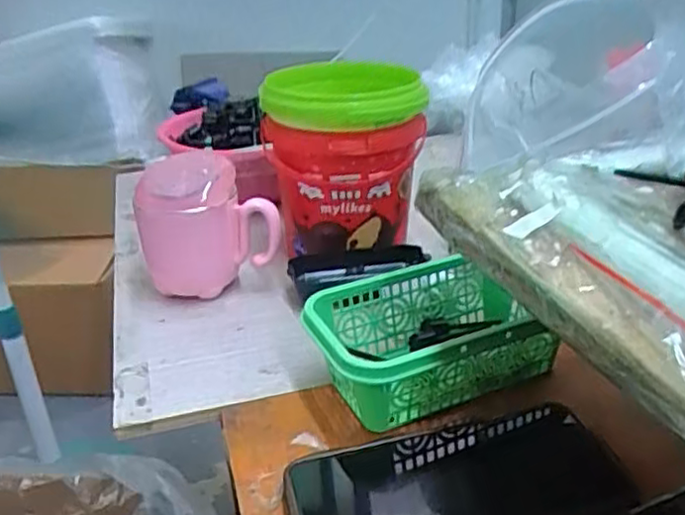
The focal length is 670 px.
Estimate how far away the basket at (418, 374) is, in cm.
42.2
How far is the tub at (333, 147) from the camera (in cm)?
57.7
